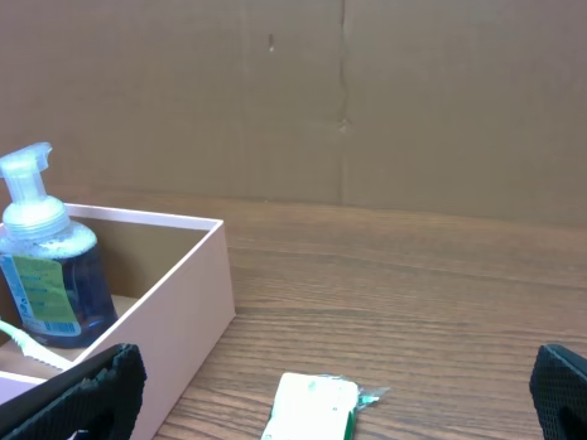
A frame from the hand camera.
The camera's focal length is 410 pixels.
How far into the scene is pixel [274, 308], counting from the camera? A rough figure will do. Tell me briefly.
422 mm from the camera.
How far does pixel [523, 314] lie from the point of view of this shot? A rough figure will do. Tell me briefly.
Depth: 392 mm.
Quick one: depth of pixel [70, 124]? A rough figure will do. Tell me briefly.
Its depth is about 708 mm.
How far does the camera sit from pixel [278, 422]? A rough figure will do. Tell me briefly.
I'd say 269 mm.
Can you tell how far pixel [275, 46] is from the camera? A rough figure will do. Tell me briefly.
I'd estimate 566 mm.
What's the depth of pixel [325, 363] in this frame? A rough figure will do. Tell me briefly.
Its depth is about 350 mm.
How far off is pixel [380, 53] from whoever took this picture? A rough figure will do. Tell me briefly.
It's about 533 mm away.
